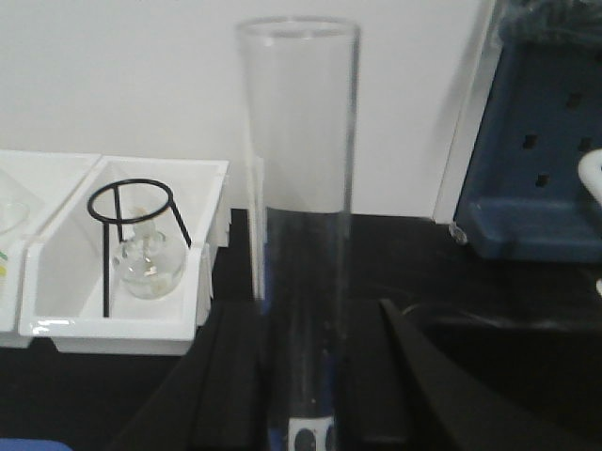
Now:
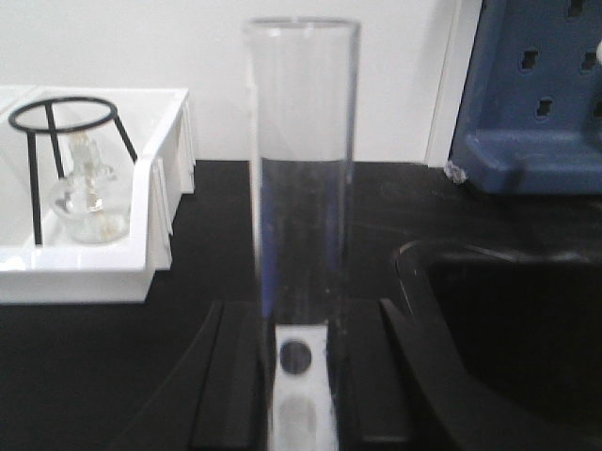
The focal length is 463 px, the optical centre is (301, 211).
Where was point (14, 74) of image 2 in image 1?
[77, 133]
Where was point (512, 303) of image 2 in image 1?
[497, 362]
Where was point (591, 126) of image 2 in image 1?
[584, 197]
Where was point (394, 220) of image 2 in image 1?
[400, 281]
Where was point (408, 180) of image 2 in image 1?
[416, 237]
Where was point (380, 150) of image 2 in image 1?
[393, 205]
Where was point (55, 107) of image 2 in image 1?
[121, 188]
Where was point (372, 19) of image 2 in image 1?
[390, 100]
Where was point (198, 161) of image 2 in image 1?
[231, 208]
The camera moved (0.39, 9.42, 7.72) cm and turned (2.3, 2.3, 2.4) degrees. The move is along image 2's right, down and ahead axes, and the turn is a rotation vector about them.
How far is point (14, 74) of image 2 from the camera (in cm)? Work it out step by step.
Same point in image 1: (77, 133)
Lens distortion: small
With the camera's turn undone = (77, 133) rotated by (-2.3, -2.3, -2.4) degrees = (52, 161)
Disparity in y = 161 - 74 = 87 px
Pixels from centre = 161 - 211 = -50 px
Depth = (focal length * move down - pixels from centre * move ahead) / disparity = (463 * 9.42 - (-50) * 7.72) / 87 = (4361.46 - (-386)) / 87 = 4747.46 / 87 = 54.6 cm
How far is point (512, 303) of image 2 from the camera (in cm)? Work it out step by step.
Same point in image 1: (497, 362)
Lens distortion: small
With the camera's turn undone = (497, 362) rotated by (-2.3, -2.3, -2.4) degrees = (484, 372)
Disparity in y = 372 - 303 = 69 px
Pixels from centre = 372 - 211 = 161 px
Depth = (focal length * move down - pixels from centre * move ahead) / disparity = (463 * 9.42 - 161 * 7.72) / 69 = (4361.46 - 1242.92) / 69 = 3118.54 / 69 = 45.2 cm
